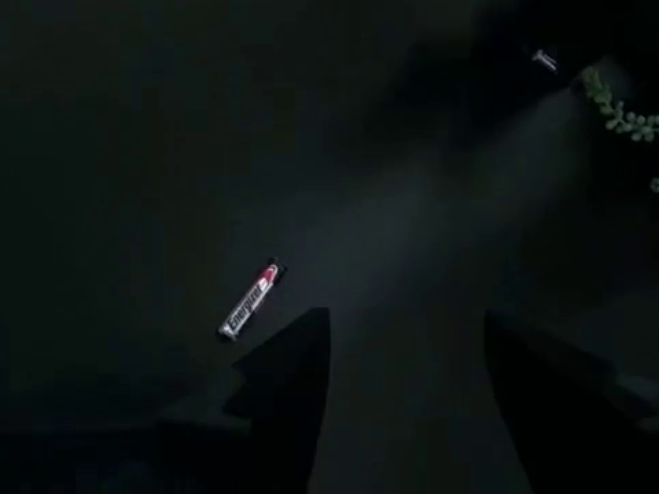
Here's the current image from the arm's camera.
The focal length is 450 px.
Input: Distance of point (500, 172) from the lens? In centimetres, please. Round it.
Output: ~31 centimeters
Input: Who is nearer to the camera, point (249, 212) or point (580, 185)?
Output: point (249, 212)
Input: Please give distance of point (294, 272) from point (580, 185). In centimetres, please. Round it.
Output: ~26 centimeters
Input: Distance of point (416, 52) relative to point (500, 172)? In centimetres, please. Round it.
Output: ~10 centimeters
Input: Please compare point (415, 43) and point (294, 272) and say which is nearer to the camera.
Output: point (294, 272)
Input: Not the pixel distance, the real one: how far is point (216, 89) from point (415, 43)? In centimetres, please. Round it.
Output: ~15 centimeters
Input: Point (216, 89) nearer to the lens than point (416, 52)?
Output: yes
